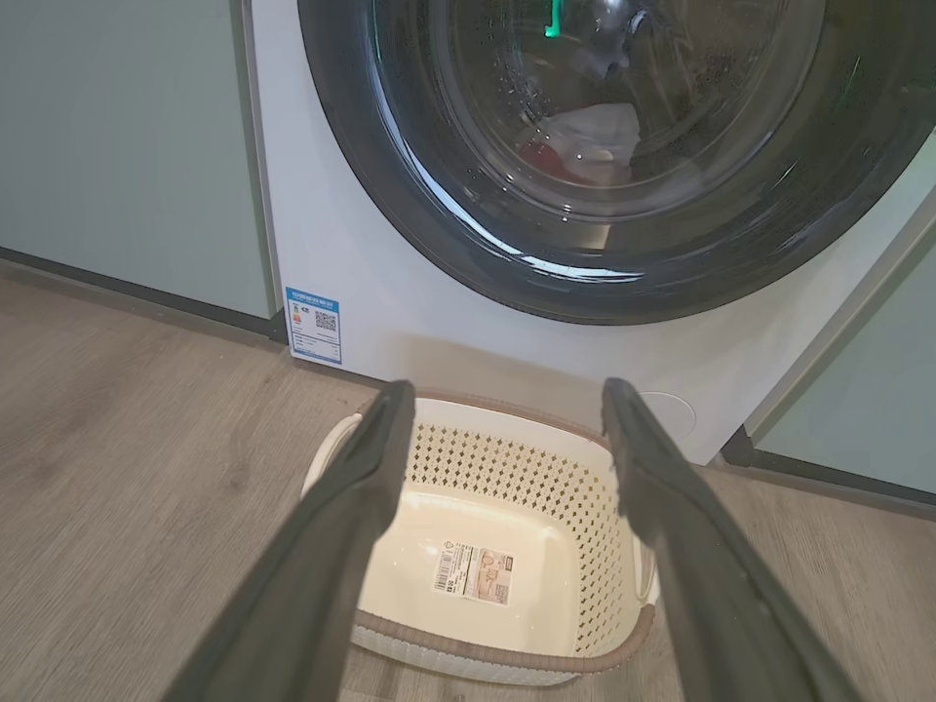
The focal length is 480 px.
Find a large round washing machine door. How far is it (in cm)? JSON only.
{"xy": [583, 293], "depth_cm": 46.6}
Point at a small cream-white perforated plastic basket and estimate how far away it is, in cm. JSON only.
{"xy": [507, 468], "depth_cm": 55.3}
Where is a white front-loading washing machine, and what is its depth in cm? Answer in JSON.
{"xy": [370, 331], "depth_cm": 60.4}
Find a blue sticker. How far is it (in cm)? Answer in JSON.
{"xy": [311, 326], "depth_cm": 61.8}
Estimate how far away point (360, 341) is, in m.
0.621
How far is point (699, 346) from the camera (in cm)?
53.6
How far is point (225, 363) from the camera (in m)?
0.678
